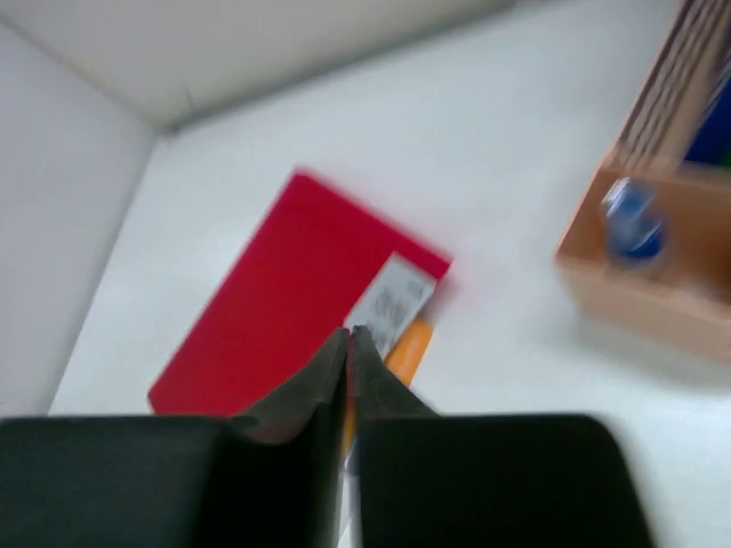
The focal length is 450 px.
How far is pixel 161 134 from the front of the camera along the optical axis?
0.781 metres

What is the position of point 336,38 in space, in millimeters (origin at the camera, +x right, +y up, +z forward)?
(-38, 293, 549)

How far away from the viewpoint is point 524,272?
0.335 metres

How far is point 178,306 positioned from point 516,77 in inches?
17.68

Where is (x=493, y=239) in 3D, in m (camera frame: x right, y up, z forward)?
(0.100, 0.030, 0.360)

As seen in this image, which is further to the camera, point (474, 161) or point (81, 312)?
point (81, 312)

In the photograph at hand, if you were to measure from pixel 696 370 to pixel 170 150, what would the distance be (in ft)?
2.460

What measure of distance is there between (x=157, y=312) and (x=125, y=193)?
0.285 meters

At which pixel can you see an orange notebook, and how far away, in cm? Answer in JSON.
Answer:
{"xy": [408, 346], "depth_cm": 35.2}

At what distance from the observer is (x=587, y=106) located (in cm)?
36.3

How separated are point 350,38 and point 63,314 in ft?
1.845

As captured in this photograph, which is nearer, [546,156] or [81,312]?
[546,156]

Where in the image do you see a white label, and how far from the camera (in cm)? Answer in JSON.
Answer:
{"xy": [388, 303], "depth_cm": 35.5}

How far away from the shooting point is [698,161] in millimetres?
289

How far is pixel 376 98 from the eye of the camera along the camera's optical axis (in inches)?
20.07

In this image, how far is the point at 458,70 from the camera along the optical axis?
46.0 cm

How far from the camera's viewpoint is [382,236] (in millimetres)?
399

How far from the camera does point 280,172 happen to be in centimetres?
54.8

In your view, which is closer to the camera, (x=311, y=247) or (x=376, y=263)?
(x=376, y=263)
